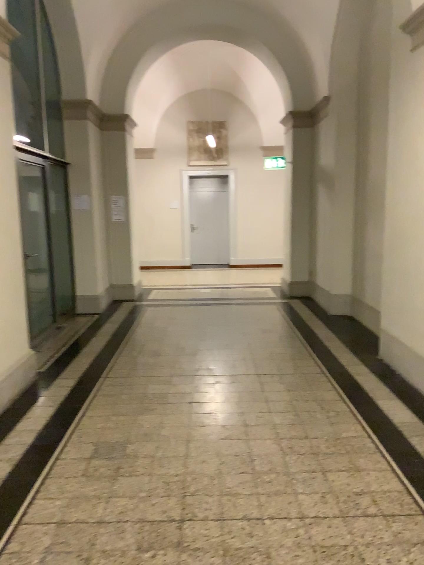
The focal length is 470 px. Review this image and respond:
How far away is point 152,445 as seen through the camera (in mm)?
3045

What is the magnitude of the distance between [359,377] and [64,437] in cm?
250

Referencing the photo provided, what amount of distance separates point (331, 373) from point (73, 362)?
8.31ft

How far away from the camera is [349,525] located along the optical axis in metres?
2.27

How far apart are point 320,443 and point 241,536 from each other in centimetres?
102

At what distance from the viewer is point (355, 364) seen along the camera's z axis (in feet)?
14.6

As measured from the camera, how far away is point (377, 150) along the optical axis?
15.2ft

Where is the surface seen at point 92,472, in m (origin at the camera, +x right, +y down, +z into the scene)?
(-0.69, 1.15, 2.75)

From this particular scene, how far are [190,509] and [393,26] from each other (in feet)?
14.3

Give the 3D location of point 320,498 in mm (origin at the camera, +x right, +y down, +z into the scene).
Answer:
(576, 1176, 2477)

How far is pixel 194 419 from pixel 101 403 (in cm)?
80

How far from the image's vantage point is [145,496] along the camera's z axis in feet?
8.27

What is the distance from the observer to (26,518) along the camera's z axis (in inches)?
93.0

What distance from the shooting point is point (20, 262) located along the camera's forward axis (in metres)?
3.86

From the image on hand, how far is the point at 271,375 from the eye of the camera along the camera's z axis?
4258mm

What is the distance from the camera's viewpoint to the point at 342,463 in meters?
2.81

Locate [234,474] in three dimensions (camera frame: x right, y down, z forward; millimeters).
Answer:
(133, 1148, 2713)

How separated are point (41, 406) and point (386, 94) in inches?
162
